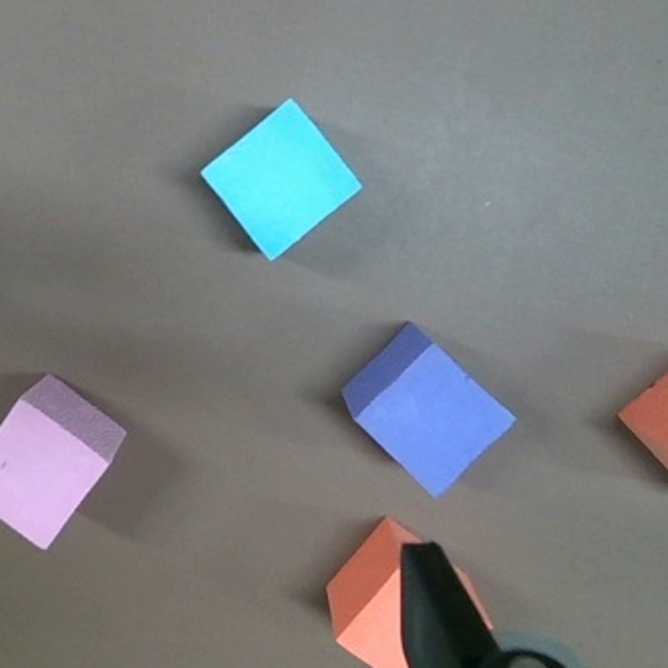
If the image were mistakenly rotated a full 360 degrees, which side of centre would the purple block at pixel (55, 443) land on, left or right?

Left.

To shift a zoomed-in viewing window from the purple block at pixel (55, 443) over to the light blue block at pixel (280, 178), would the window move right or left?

Right.

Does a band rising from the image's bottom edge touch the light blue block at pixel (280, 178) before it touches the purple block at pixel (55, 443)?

No.

